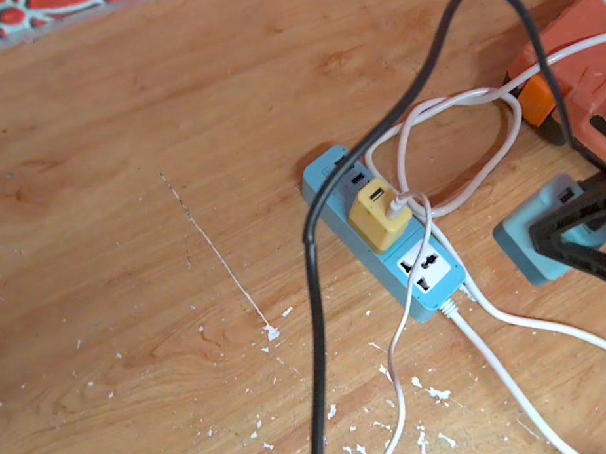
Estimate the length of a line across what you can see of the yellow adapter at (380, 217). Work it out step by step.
Real size ≈ 4.3 cm
Opposite edges: (358, 192), (399, 237)
Apparent size = √((399 - 358)² + (237 - 192)²) = 61 px
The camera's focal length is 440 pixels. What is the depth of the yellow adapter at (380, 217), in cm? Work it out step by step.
Distance = focal length · real size / apparent size = 440 · 4.3 / 61 = 31.0 cm
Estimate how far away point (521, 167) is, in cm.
44.1
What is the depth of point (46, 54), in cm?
43.1
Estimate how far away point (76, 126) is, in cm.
41.0
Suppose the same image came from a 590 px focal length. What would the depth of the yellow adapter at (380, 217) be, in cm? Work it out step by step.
Distance = focal length · real size / apparent size = 590 · 4.3 / 61 = 41.6 cm
